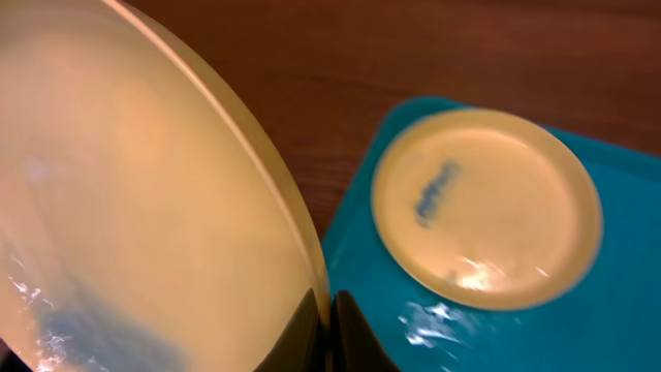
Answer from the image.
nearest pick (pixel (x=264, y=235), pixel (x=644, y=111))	pixel (x=264, y=235)
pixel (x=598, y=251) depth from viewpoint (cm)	28
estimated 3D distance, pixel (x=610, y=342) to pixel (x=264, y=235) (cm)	30
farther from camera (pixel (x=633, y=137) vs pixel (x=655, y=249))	pixel (x=633, y=137)
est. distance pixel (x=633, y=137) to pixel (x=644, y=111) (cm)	3
